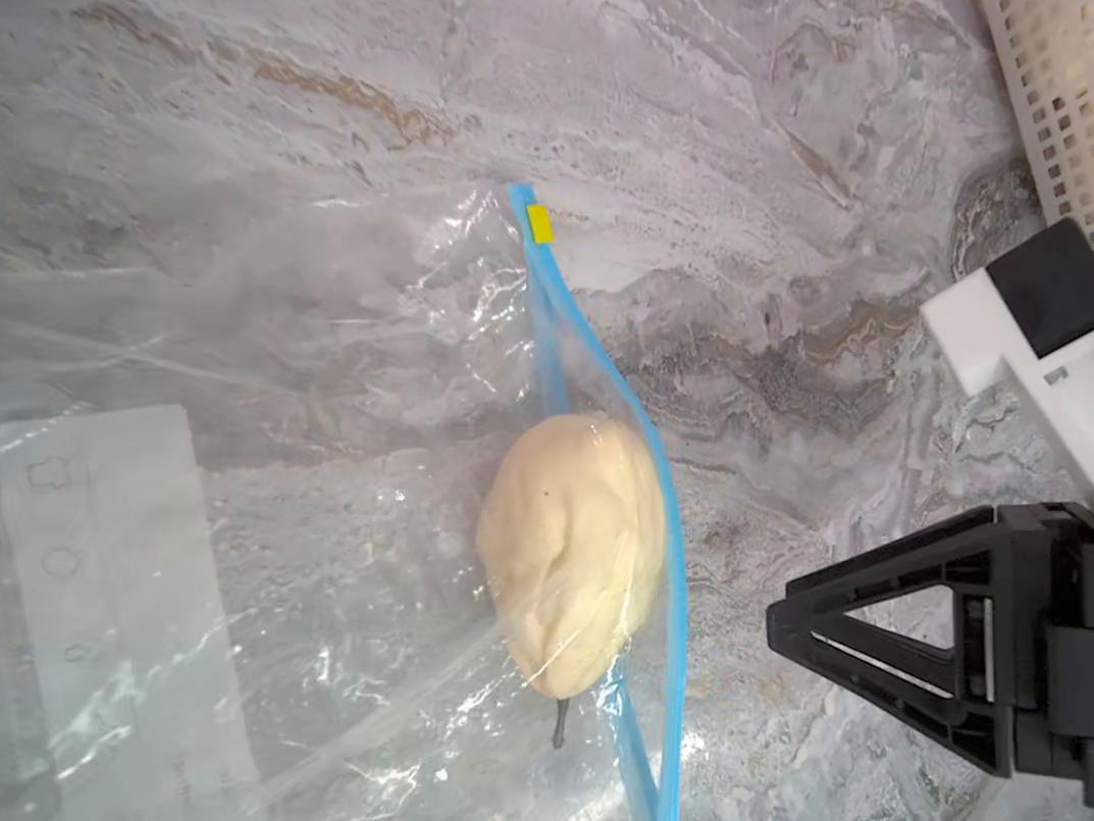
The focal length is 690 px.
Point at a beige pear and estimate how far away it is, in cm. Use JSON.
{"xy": [575, 518], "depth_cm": 22.5}
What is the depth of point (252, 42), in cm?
24.8
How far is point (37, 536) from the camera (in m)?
0.213
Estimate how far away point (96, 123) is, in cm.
22.6
